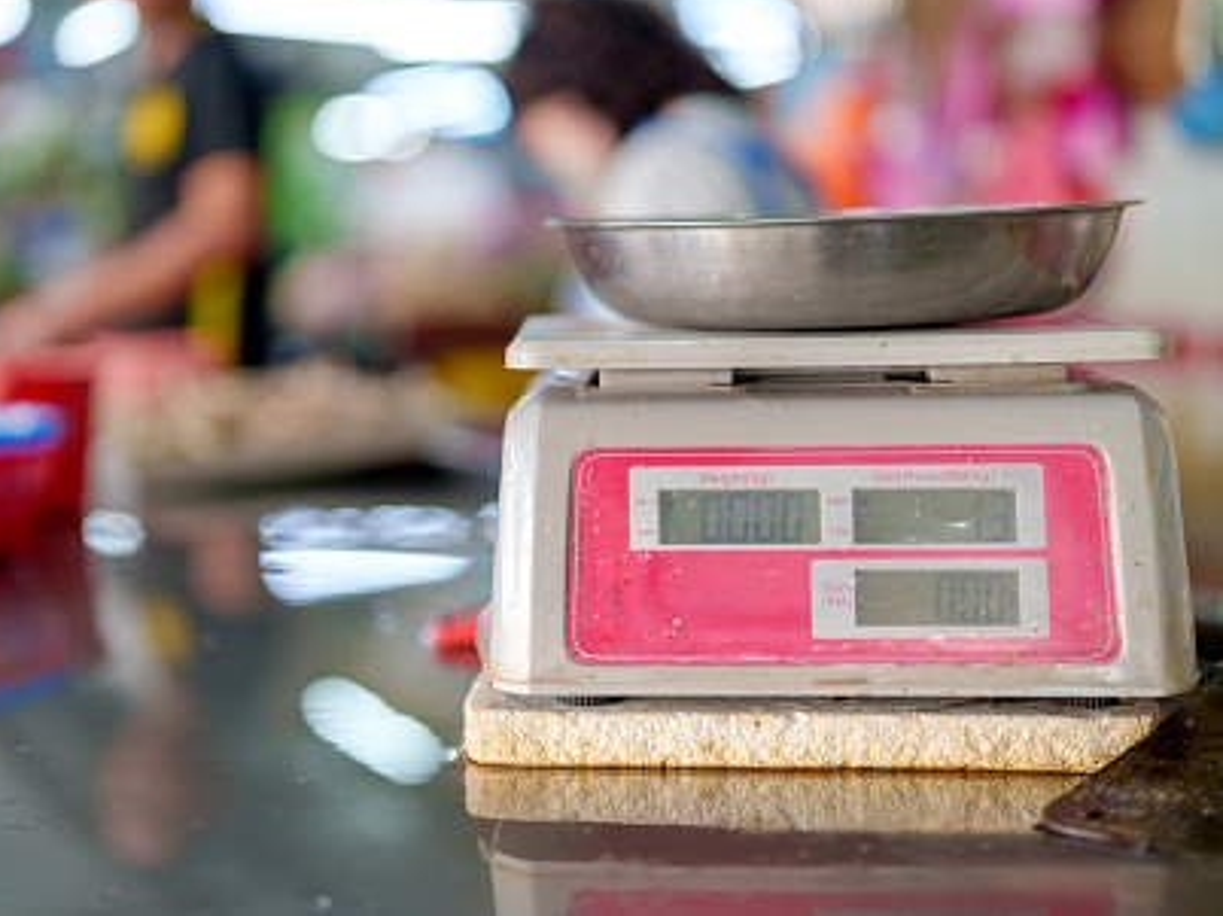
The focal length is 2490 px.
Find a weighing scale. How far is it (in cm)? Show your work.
Position in the image: (835, 527)
Edges: (500, 534), (1175, 515)
Apparent span = √((1175 - 500)² + (534 - 515)²) = 675 px
True span ≈ 34.0 cm
Depth = focal length · true span / apparent span = 2490 · 34.0 / 675 = 125.4 cm
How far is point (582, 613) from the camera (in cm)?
126.1
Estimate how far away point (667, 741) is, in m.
1.263
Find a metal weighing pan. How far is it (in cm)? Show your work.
Position in the image: (847, 263)
Edges: (585, 275), (1108, 251)
Apparent span = √((1108 - 585)² + (275 - 251)²) = 524 px
True span ≈ 26.3 cm
Depth = focal length · true span / apparent span = 2490 · 26.3 / 524 = 125.0 cm
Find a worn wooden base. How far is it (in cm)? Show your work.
Position in the image: (801, 734)
Edges: (466, 728), (1142, 734)
Apparent span = √((1142 - 466)² + (734 - 728)²) = 676 px
True span ≈ 34.0 cm
Depth = focal length · true span / apparent span = 2490 · 34.0 / 676 = 125.2 cm
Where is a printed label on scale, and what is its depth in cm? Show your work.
Position in the image: (844, 555)
Edges: (570, 555), (1105, 555)
Apparent span = 1105 - 570 = 535 px
True span ≈ 26.9 cm
Depth = focal length · true span / apparent span = 2490 · 26.9 / 535 = 125.2 cm
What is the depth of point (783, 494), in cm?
125.7
